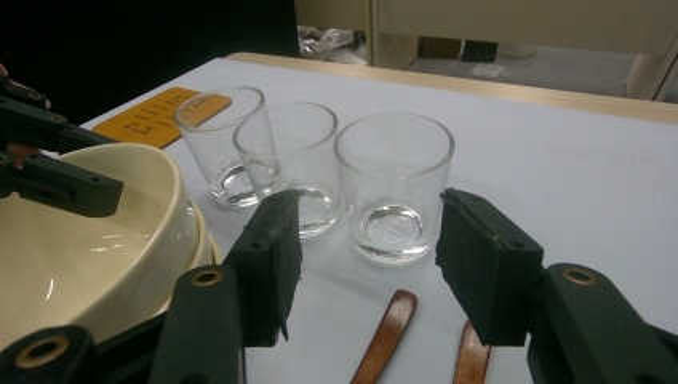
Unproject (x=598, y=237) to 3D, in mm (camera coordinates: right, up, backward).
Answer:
(187, -32, -248)

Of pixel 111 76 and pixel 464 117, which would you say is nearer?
pixel 464 117

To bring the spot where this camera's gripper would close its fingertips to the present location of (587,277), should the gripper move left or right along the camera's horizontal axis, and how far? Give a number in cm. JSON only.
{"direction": "right", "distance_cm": 3.7}

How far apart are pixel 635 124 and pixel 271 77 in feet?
1.499

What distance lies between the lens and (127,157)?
0.181 m

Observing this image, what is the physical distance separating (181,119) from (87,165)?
0.342ft

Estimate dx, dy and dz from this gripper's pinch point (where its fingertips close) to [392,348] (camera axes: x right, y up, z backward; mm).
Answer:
(22, -82, -85)

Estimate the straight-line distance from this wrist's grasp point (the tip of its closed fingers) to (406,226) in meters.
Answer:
0.111

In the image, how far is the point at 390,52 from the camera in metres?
1.938

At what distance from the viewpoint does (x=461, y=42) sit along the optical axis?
2.202 meters

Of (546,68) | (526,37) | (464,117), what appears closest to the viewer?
(464,117)

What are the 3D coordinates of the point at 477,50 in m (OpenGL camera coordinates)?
(0.863, 0.889, -2.161)

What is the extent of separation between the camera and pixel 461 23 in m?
1.524

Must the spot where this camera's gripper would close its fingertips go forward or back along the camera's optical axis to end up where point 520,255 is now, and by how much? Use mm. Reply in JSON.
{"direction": "back", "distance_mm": 45}

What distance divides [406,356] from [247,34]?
1.378m

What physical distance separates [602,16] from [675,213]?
141.1 centimetres

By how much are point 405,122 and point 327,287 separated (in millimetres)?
125

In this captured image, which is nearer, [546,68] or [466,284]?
[466,284]

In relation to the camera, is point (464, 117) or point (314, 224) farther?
point (464, 117)

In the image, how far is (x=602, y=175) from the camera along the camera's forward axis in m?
0.296

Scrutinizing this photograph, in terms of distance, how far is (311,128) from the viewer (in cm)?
27.2

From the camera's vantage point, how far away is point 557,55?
83.93 inches

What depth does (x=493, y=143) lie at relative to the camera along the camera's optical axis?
1.135 ft

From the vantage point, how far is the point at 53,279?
0.185m

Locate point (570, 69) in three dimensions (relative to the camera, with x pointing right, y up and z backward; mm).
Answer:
(1323, 705, -1974)

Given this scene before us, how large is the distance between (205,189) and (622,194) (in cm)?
36.3

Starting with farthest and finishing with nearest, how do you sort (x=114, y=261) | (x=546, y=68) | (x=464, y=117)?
(x=546, y=68), (x=464, y=117), (x=114, y=261)
